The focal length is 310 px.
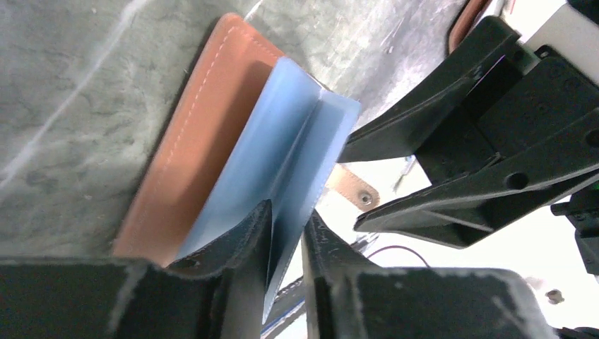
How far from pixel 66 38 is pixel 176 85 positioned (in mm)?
33

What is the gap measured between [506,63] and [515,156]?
6.2 cm

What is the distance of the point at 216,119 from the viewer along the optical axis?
114mm

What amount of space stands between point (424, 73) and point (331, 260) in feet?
1.02

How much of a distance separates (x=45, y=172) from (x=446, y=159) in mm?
209

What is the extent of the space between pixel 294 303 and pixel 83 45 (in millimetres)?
409

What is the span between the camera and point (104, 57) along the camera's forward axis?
0.08 m

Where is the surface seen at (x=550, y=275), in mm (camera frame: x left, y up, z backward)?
(-419, -174, -501)

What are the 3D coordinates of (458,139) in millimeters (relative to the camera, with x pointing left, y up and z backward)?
(-104, 21, -198)

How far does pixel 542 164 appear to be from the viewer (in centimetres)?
14.0

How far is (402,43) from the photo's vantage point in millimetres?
234

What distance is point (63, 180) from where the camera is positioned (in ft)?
0.28

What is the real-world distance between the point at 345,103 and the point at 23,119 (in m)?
0.09

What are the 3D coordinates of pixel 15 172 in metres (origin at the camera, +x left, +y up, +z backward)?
(0.071, 0.000, -0.075)

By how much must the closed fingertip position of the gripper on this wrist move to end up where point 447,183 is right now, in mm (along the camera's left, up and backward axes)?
(-83, 11, -8)

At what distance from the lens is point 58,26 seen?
6.7 centimetres

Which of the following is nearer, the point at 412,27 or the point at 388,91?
the point at 412,27

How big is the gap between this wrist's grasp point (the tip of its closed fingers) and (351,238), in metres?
0.40

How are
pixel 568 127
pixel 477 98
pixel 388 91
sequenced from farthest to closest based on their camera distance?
pixel 388 91 > pixel 477 98 > pixel 568 127

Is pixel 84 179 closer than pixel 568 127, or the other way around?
pixel 84 179

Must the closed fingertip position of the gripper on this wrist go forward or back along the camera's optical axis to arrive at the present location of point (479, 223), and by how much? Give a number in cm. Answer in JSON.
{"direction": "forward", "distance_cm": 2.7}

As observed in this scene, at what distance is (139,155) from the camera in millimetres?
101

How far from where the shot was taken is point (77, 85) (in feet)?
0.25

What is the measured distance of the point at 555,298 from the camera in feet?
1.59

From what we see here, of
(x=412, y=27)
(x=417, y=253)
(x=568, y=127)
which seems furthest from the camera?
(x=417, y=253)

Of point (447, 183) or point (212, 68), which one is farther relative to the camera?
point (447, 183)

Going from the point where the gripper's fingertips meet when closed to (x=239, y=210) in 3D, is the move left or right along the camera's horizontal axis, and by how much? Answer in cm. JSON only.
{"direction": "left", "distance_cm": 1.8}
